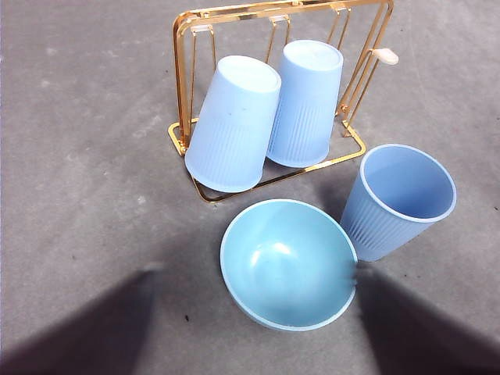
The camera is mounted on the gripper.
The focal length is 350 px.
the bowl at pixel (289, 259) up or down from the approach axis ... down
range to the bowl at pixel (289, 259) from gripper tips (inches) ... 9.4
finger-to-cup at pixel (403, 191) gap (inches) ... 11.0
